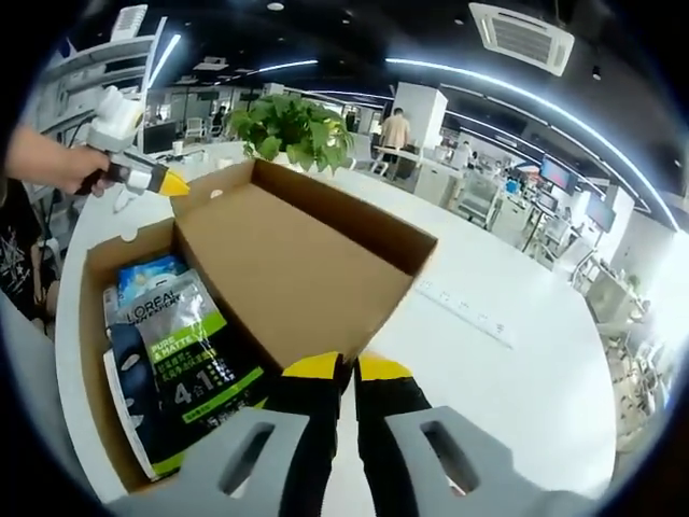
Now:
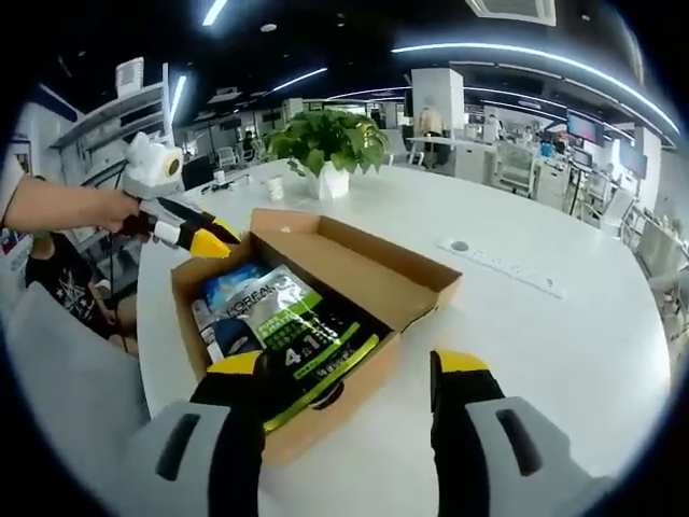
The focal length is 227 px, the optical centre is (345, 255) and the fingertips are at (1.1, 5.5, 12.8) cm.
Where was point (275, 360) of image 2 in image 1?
[164, 393]
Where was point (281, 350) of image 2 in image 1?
[171, 382]
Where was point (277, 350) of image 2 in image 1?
[167, 381]
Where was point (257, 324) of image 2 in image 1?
[152, 342]
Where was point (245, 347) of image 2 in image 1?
[137, 367]
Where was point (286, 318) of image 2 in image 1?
[182, 341]
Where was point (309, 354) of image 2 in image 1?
[201, 395]
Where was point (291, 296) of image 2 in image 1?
[190, 314]
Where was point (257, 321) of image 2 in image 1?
[152, 338]
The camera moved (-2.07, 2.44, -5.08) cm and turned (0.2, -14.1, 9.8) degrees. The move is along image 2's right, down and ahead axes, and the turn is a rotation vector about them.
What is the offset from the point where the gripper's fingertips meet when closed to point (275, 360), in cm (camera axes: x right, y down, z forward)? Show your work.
In image 1: (164, 393)
Lens distortion: too large to triangulate
Depth ≈ 17.3 cm
Right of the camera ≈ -6.0 cm
Down from the camera ≈ 9.0 cm
From the fingertips = (right, down, depth) - fingertips = (-6.0, 9.0, 17.3) - (1.1, 5.5, 12.8) = (-7.1, 3.5, 4.5) cm
Between the fingers? no
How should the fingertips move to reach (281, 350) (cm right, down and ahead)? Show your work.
In image 1: (171, 382)
Lens distortion: too large to triangulate
Depth ≈ 18.1 cm
Right of the camera ≈ -5.6 cm
Down from the camera ≈ 8.3 cm
From the fingertips = (right, down, depth) - fingertips = (-5.6, 8.3, 18.1) - (1.1, 5.5, 12.8) = (-6.7, 2.8, 5.3) cm
Between the fingers? no
